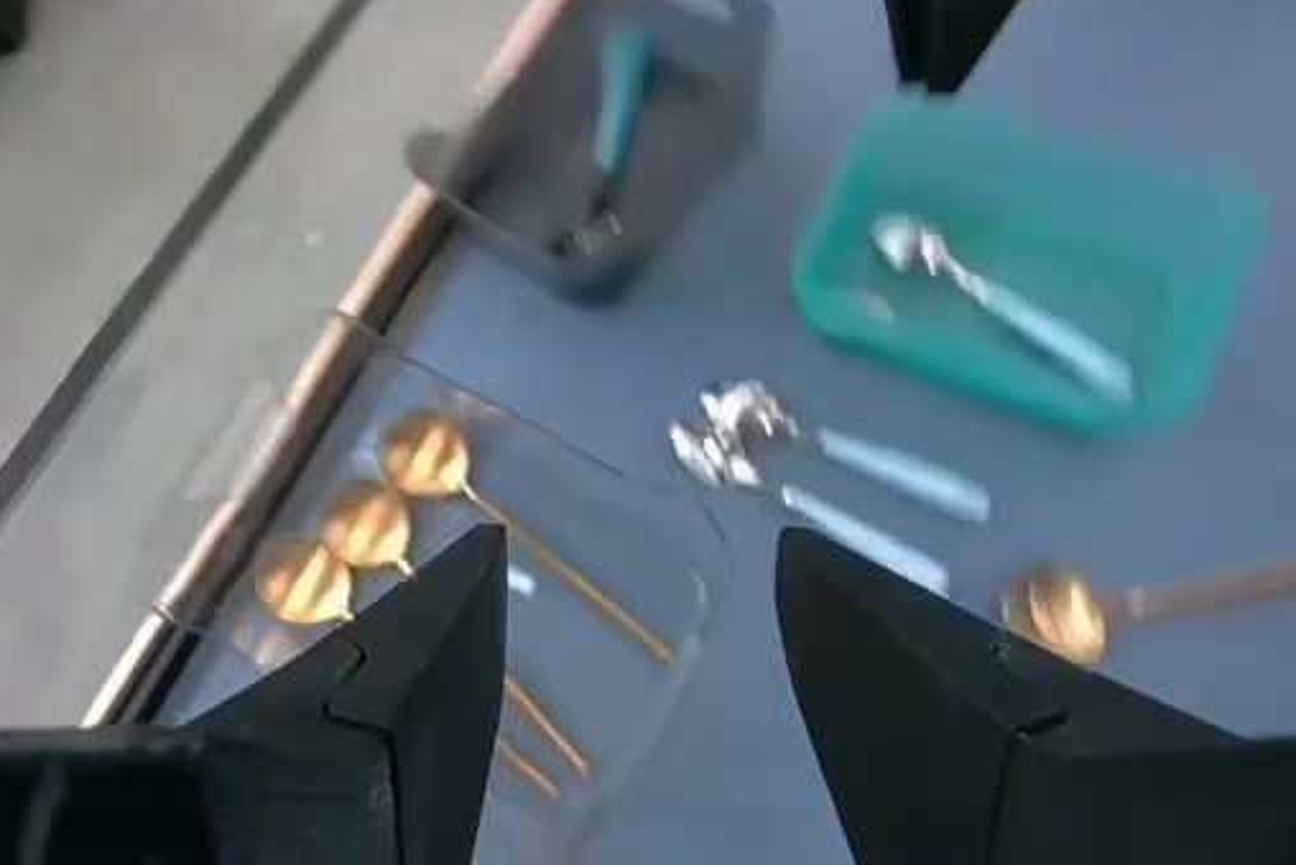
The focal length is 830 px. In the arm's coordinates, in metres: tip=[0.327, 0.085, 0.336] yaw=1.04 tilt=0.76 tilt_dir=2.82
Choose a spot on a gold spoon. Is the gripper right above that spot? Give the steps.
Gold spoon: pixel (422, 445)
Spot straight below the gripper: (726, 705)
Gap right in the image ~ -0.160 m
Gap up in the image ~ 0.143 m
Image right, in the arm's axes = (cos(yaw), sin(yaw)) = (cos(1.04), sin(1.04)) = (0.506, 0.862)
Image up, in the arm's axes = (-sin(yaw), cos(yaw)) = (-0.862, 0.506)
Move = gap right * image right + gap up * image up = -0.160 * (0.506, 0.862) + 0.143 * (-0.862, 0.506) = (-0.204, -0.066) m
Goal = tip + move = (0.327, 0.085) + (-0.204, -0.066) = (0.123, 0.019) m
Distance to move = sqrt((-0.204)**2 + (-0.066)**2) = 0.214 m
Lined up (within 0.02 m)? 0.214 >= 0.02, so no
